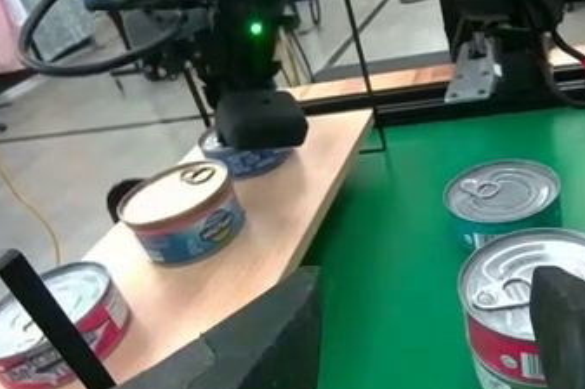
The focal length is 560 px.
Question: How far ahead along the tool axis is the tuna tin near (183, 212) from the TCP in inches?
Answer: Approx. 10.4 in

Question: Side offset from my fingertips to the tuna tin near (183, 212) in inches?
Answer: Left: 5.8 in

